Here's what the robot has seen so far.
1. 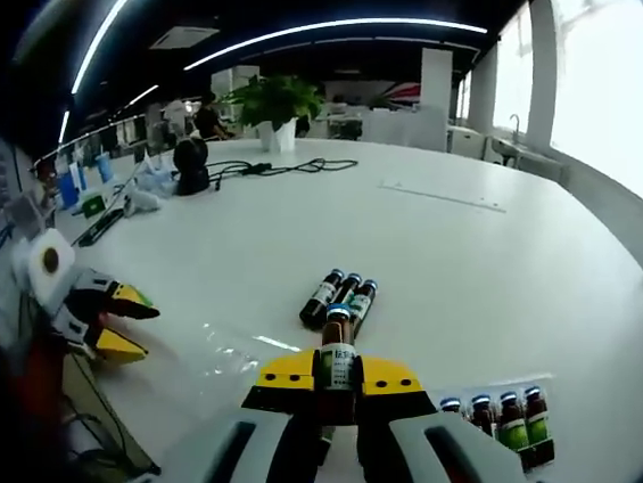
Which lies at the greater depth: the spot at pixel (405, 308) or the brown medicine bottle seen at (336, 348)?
the spot at pixel (405, 308)
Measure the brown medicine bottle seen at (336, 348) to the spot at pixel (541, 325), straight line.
around 23.7 cm
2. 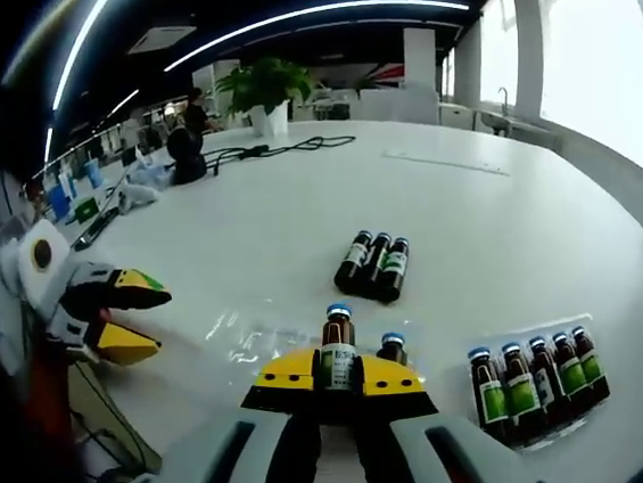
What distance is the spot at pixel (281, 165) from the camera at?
around 49.2 cm
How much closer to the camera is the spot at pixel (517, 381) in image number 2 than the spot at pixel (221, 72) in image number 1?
431.6 cm
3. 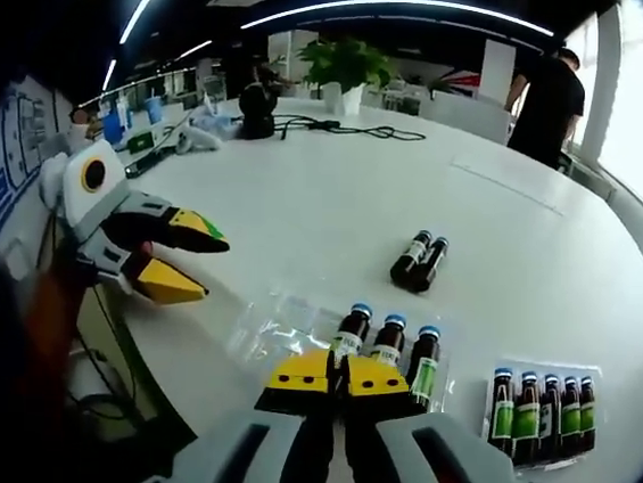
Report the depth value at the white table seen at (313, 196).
around 30.5 cm
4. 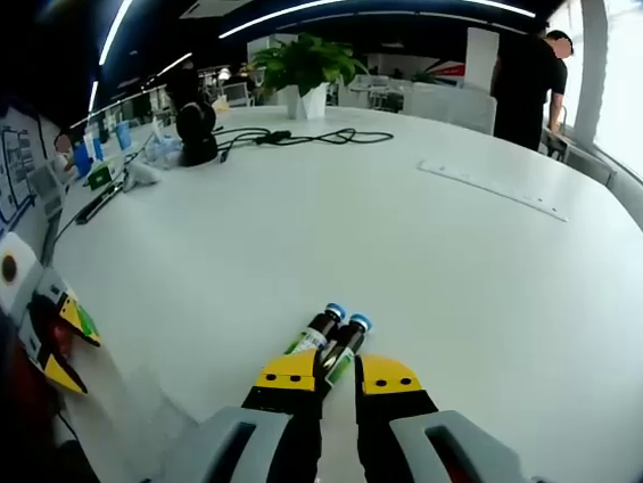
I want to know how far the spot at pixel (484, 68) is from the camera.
around 313.9 cm
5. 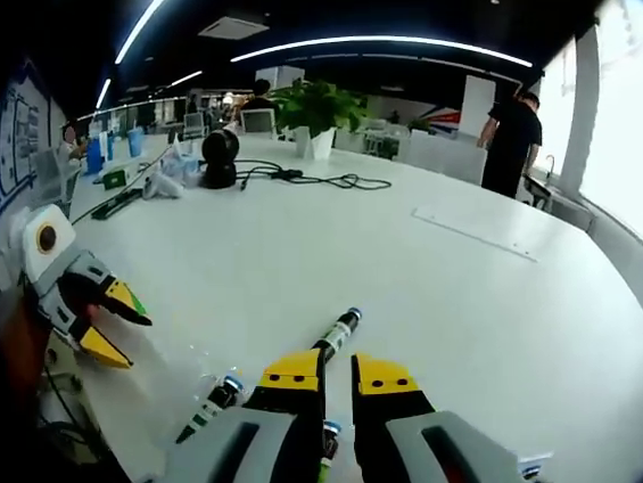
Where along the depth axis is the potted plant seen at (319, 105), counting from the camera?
around 71.2 cm
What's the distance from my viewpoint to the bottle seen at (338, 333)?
around 19.1 cm
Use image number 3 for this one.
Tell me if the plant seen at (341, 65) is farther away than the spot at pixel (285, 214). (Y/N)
Y
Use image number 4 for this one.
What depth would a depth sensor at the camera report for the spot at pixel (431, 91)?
around 97.7 cm
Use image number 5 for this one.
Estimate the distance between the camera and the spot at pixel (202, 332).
around 19.4 cm
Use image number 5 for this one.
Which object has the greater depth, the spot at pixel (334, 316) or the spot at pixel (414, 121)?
the spot at pixel (414, 121)
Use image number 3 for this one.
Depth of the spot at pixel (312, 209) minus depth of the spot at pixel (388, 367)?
around 19.5 cm
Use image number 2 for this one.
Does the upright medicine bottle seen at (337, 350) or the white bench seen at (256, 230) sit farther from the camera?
the white bench
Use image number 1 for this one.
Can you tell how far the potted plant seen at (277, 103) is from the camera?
around 72.7 cm
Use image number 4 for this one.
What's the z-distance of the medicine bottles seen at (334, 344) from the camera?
around 13.7 cm
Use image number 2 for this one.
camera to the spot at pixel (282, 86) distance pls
around 69.1 cm
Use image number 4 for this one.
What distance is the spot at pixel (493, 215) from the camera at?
around 26.0 cm
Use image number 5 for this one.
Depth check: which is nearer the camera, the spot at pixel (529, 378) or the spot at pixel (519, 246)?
the spot at pixel (529, 378)
